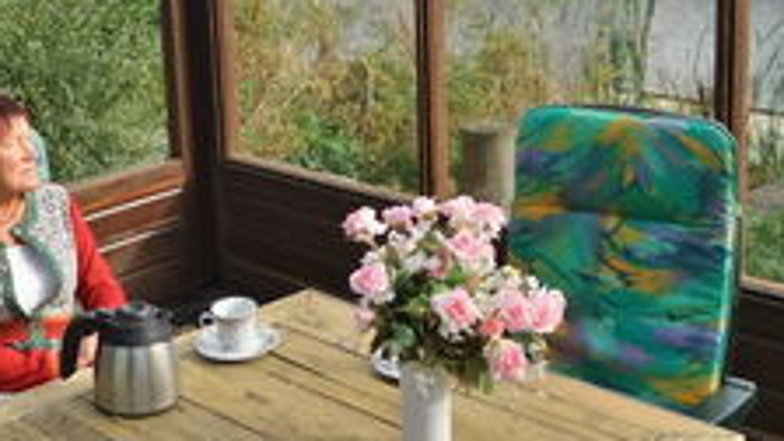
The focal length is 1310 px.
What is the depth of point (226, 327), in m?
2.40
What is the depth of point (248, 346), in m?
2.39
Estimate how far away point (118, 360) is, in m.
2.14
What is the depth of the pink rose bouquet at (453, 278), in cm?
181.7
